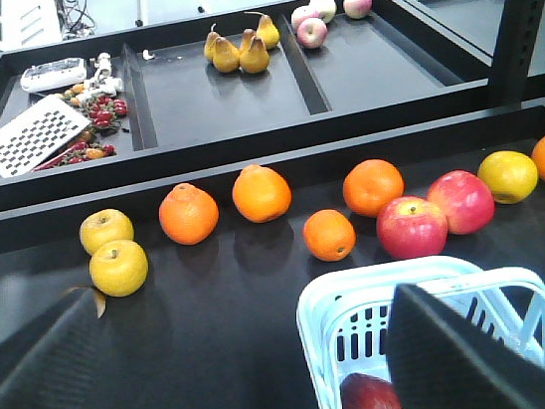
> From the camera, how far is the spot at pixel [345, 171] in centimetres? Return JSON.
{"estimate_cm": 88.4}
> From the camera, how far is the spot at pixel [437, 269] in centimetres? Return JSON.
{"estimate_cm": 52.5}
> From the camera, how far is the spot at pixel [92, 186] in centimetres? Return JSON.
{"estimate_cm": 89.0}
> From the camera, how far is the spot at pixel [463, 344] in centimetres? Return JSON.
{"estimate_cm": 9.1}
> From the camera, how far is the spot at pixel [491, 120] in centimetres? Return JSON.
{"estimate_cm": 89.2}
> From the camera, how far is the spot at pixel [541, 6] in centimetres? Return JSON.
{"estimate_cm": 80.4}
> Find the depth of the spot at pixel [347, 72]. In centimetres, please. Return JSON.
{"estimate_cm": 122.0}
